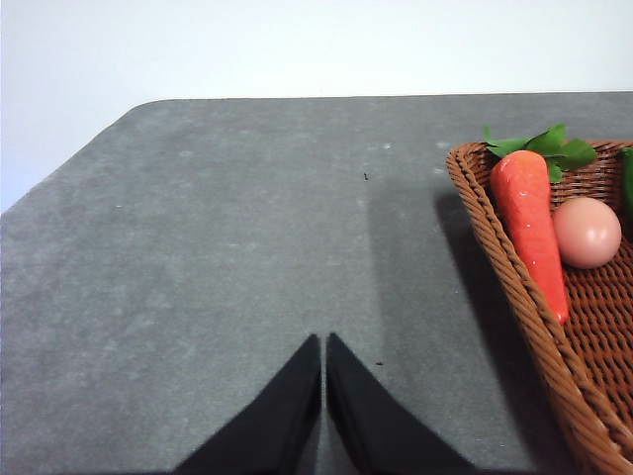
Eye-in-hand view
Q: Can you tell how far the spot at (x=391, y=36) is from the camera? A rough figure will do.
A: 64 centimeters
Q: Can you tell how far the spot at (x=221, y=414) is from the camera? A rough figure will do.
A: 24 centimeters
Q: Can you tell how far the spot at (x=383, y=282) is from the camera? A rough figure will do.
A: 33 centimeters
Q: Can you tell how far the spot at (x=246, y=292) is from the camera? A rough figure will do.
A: 32 centimeters
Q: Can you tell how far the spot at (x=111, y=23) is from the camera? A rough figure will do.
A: 65 centimeters
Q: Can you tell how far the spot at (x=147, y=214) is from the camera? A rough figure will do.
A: 41 centimeters
